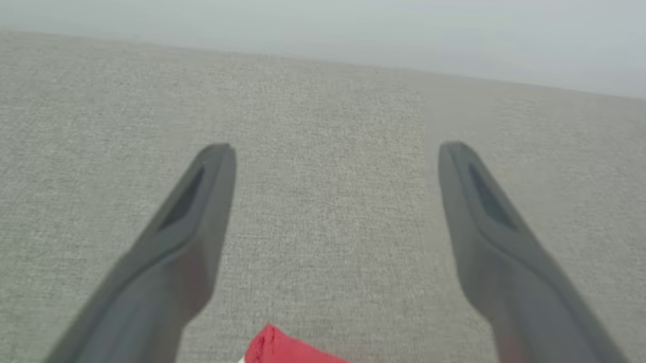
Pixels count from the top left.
Find the depth of the surface at (162, 157). A rough figure will do.
Around 322 mm.
Give the depth of the surface at (127, 75) relative to the camera. A rough figure will do.
Around 400 mm.
Which is nearer in depth, the surface at (285, 269) or the surface at (346, 110)?
The surface at (285, 269).
Of the surface at (585, 145) and the surface at (367, 22), which one is farther from the camera?
The surface at (367, 22).
I'd like the distance from the camera to the surface at (120, 340). A rough figure will do.
Around 67 mm.
